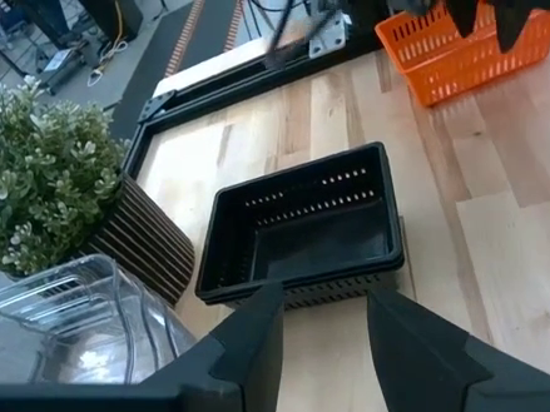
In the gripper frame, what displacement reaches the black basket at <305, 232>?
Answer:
right: 0.4 centimeters / down: 8.0 centimeters / forward: 26.9 centimeters
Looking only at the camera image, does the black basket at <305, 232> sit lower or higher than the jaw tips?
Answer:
higher
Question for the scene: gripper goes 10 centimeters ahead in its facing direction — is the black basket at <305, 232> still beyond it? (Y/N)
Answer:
Y
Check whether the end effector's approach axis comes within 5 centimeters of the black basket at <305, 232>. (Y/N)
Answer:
N
